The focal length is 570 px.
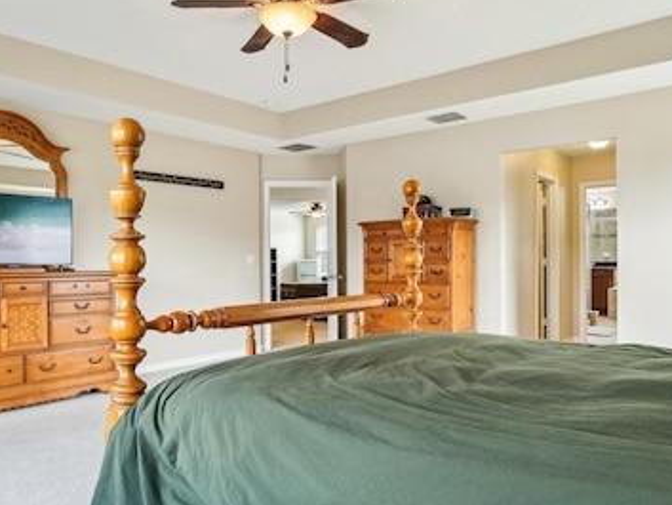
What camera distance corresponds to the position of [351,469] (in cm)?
123

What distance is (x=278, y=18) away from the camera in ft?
9.98

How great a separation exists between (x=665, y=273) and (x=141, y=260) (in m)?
4.16

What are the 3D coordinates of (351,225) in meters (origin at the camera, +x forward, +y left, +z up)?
(6.35, -0.15, 0.29)

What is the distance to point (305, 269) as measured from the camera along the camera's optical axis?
1274 cm

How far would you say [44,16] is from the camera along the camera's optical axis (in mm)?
3594

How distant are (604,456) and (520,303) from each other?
16.8ft

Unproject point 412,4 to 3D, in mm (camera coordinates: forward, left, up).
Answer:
(3606, -458, 1524)

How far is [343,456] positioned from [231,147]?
5.57 metres

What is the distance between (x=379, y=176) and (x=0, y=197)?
11.9ft

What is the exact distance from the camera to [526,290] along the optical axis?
242 inches

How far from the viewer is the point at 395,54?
443 centimetres

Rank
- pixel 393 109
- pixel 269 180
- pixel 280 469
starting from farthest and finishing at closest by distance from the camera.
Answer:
pixel 269 180 > pixel 393 109 > pixel 280 469

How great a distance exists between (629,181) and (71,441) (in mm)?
4505

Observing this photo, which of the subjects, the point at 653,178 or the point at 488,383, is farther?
the point at 653,178

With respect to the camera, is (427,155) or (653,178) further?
(427,155)

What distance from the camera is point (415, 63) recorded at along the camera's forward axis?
15.3 feet

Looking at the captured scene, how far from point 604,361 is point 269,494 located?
4.20 feet

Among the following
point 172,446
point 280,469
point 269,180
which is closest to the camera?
point 280,469

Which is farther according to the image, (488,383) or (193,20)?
(193,20)

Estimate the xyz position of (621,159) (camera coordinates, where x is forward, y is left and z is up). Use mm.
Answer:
(4774, -2286, 744)

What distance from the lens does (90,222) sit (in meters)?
5.08

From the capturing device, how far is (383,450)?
3.96 feet
